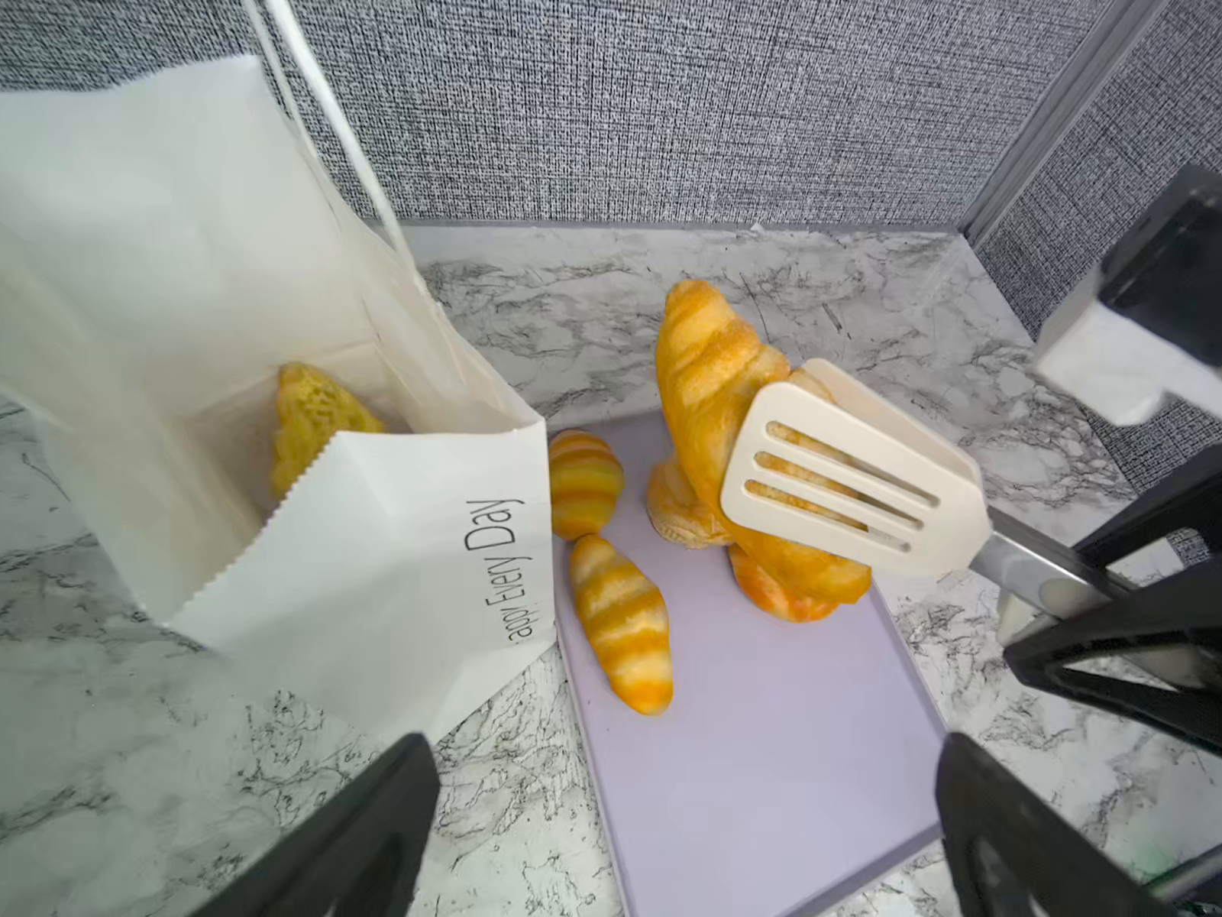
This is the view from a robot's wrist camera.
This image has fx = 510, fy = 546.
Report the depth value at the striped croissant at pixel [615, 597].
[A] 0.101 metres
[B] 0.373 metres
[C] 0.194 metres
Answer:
B
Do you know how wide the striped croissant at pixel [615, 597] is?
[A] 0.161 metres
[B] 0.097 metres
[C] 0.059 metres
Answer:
C
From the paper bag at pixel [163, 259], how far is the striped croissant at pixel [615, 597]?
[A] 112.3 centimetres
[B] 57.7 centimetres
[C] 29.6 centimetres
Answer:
C
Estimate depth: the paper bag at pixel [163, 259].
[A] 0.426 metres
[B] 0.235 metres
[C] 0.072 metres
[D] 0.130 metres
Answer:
B
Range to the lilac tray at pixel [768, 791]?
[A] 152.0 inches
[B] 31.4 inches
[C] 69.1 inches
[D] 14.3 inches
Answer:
D
